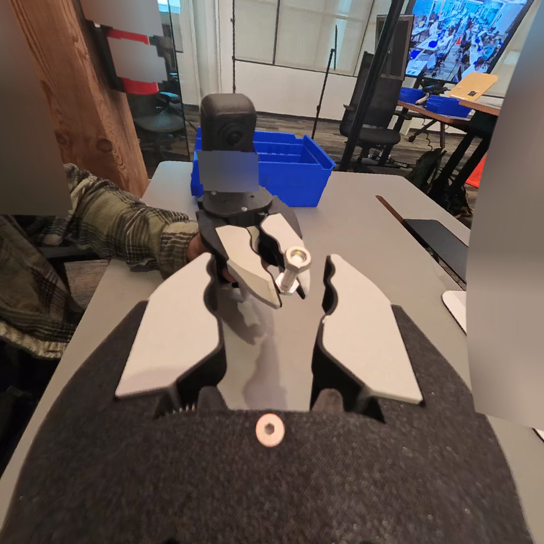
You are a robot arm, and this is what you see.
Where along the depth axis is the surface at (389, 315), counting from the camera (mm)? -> around 85 mm
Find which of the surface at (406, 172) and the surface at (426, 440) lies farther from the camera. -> the surface at (406, 172)
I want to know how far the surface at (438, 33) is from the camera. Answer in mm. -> around 3078 mm
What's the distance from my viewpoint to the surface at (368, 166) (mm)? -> around 2895 mm
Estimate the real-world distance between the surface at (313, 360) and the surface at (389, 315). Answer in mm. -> around 33 mm
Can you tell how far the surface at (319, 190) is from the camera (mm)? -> around 509 mm
